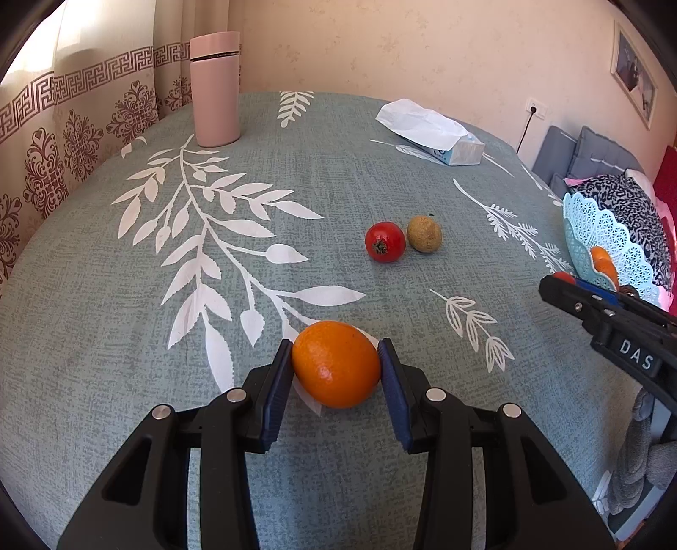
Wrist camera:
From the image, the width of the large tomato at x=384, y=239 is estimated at 2.8 centimetres.
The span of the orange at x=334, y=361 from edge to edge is 3.4 centimetres.
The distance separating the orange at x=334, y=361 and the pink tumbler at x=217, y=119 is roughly 32.7 centimetres.
